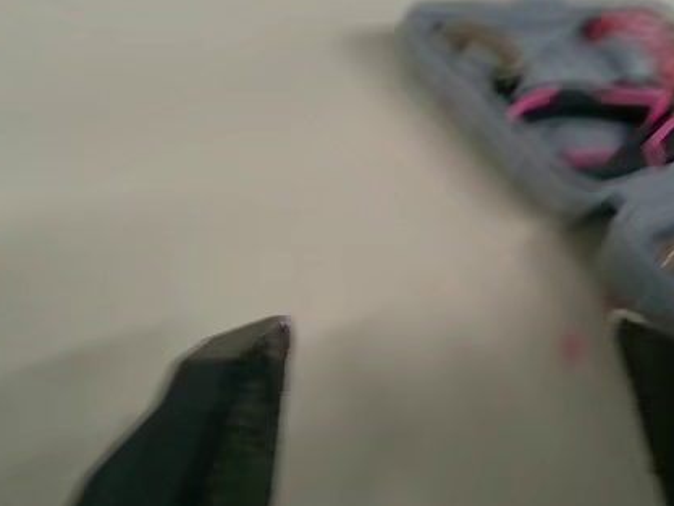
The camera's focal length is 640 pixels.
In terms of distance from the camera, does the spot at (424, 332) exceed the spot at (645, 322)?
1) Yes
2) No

1)

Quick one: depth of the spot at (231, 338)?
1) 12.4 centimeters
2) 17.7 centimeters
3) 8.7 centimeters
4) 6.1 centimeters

3)

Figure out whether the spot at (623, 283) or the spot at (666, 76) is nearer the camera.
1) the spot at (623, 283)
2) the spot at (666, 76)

1)

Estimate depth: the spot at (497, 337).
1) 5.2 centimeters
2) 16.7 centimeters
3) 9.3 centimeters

2)

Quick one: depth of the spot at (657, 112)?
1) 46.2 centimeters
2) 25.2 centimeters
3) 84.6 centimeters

2)

